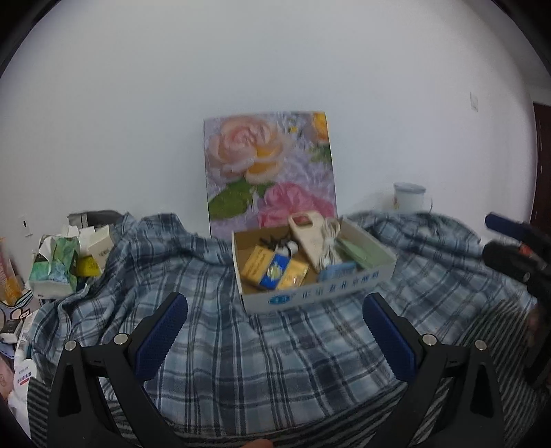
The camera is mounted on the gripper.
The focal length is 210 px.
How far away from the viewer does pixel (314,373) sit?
I'd say 175 mm.
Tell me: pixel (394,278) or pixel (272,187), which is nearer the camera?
That would be pixel (394,278).
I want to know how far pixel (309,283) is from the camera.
It's roughly 320 mm from the lens.
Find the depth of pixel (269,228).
Around 417 mm.
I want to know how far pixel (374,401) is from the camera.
It's about 131 mm away.
